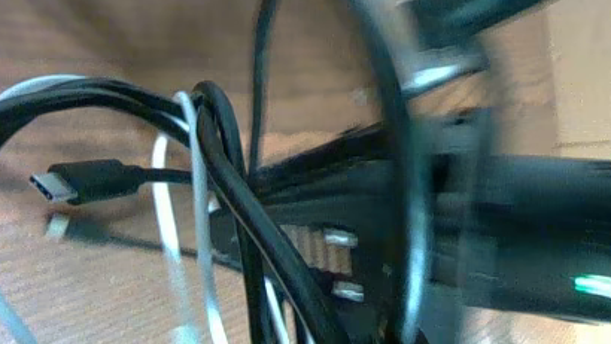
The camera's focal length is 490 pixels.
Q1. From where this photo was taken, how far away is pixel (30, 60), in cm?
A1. About 24.1 cm.

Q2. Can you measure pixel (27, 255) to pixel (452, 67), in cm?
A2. Roughly 20.6 cm.

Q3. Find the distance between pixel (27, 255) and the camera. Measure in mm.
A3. Its depth is about 236 mm.

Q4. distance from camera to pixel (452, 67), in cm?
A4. I'd estimate 13.7 cm.

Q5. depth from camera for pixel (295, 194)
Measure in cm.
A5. It's roughly 16.1 cm from the lens.

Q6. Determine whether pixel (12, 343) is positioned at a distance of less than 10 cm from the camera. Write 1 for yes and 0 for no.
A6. 0

